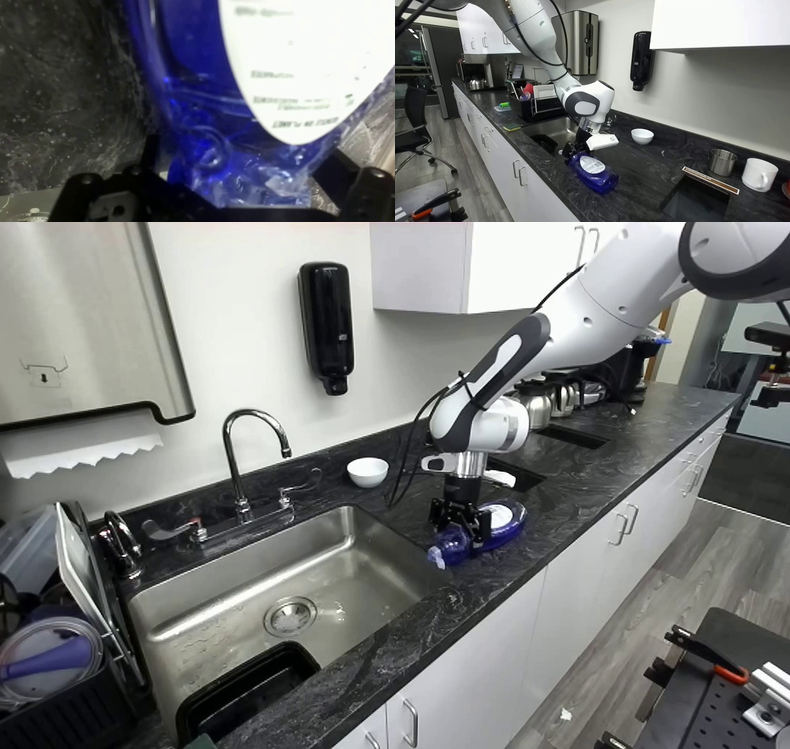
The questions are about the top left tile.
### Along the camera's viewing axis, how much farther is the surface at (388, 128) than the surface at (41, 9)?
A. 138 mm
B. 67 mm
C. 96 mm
C

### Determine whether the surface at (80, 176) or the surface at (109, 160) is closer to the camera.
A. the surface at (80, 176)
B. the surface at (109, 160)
A

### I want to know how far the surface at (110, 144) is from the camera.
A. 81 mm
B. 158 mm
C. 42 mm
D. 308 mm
B

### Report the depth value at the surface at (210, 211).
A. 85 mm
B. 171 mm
A

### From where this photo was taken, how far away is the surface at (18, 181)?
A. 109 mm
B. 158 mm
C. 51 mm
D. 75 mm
B

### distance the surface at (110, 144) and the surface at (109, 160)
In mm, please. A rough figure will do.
13 mm

